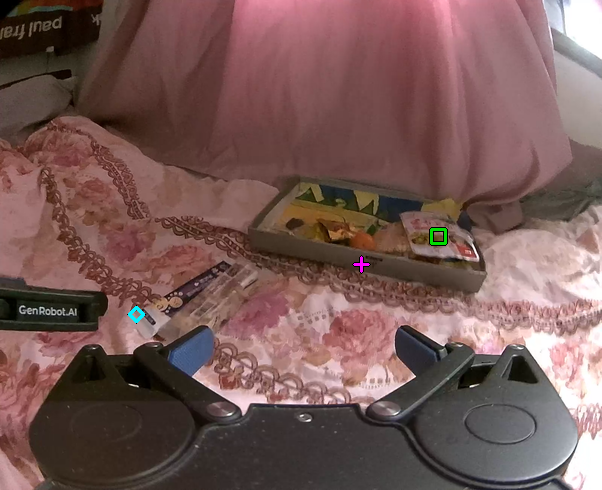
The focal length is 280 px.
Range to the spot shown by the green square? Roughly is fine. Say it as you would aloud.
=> three hundred sixty-one millimetres
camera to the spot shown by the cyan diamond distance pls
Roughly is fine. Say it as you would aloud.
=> two hundred seventy-six millimetres
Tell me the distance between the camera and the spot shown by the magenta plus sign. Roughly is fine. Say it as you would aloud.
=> three hundred seventy-one millimetres
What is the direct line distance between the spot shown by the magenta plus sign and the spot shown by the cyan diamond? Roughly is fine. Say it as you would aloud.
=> two hundred eighty-nine millimetres
